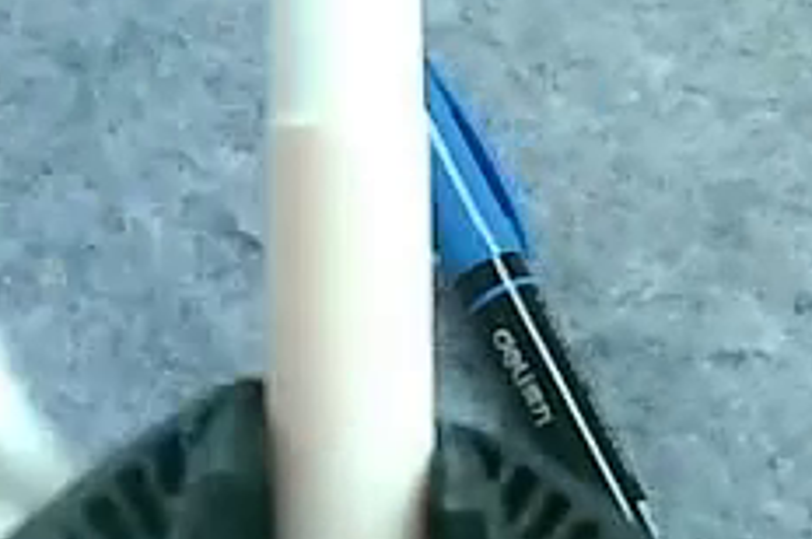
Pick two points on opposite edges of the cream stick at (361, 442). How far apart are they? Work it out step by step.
True span ~ 1.2 cm
Edge pixels: (275, 443), (432, 442)
Apparent span = sqrt((432 - 275)**2 + (443 - 442)**2) = 157 px
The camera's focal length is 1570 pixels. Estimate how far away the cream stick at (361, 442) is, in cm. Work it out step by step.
Depth = focal length * true span / apparent span = 1570 * 1.2 / 157 = 12.0 cm
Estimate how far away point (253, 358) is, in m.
0.23
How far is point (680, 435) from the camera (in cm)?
22.7
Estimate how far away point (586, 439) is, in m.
0.22
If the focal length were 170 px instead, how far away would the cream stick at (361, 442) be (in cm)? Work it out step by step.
Depth = focal length * true span / apparent span = 170 * 1.2 / 157 = 1.3 cm
